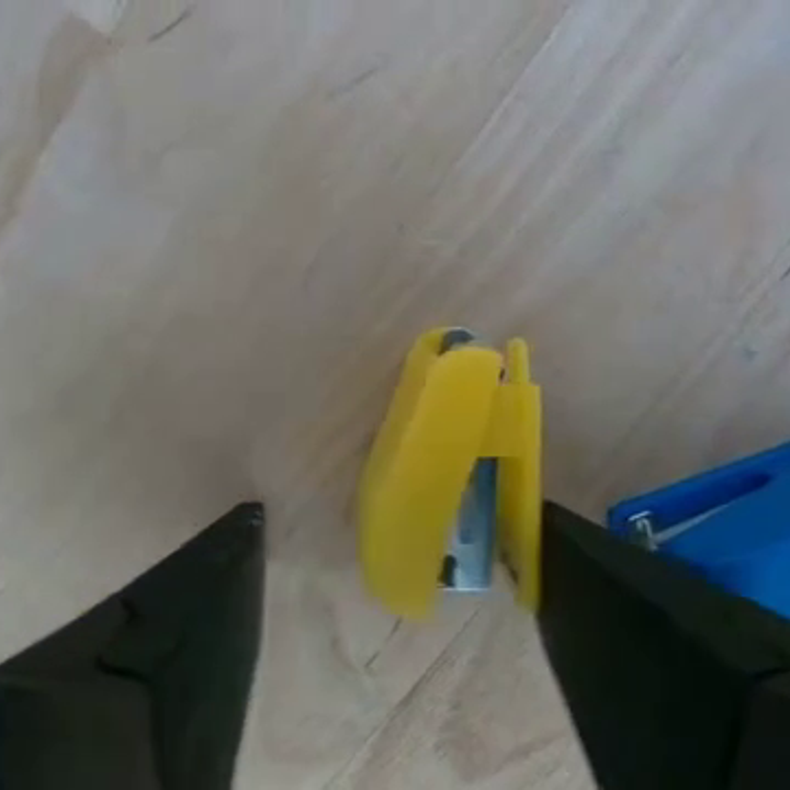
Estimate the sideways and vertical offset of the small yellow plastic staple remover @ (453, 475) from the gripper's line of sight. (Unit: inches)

0.2 to the right, then 0.6 up

